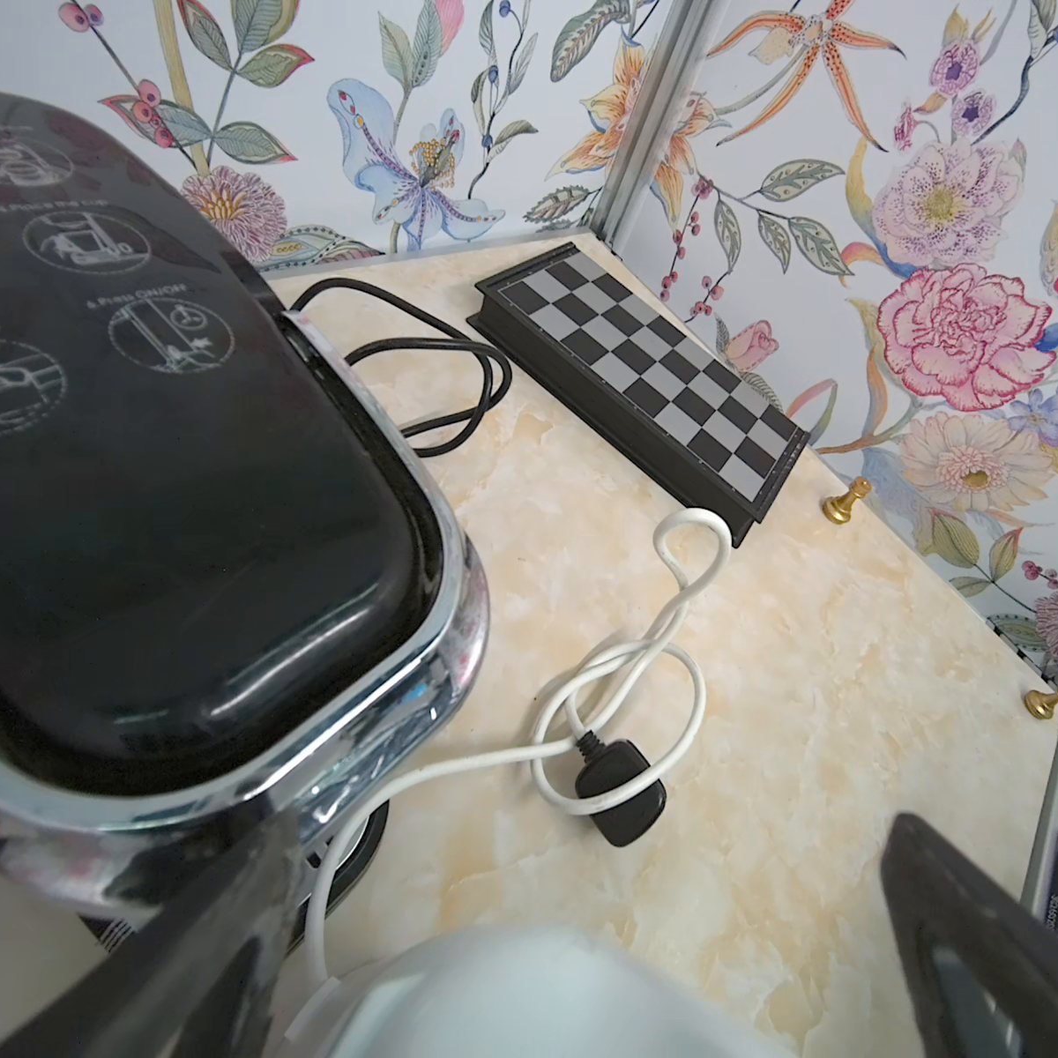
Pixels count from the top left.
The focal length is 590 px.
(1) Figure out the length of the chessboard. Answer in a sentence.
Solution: It's 312 millimeters long.
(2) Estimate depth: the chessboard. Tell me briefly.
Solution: About 535 millimeters from the camera.
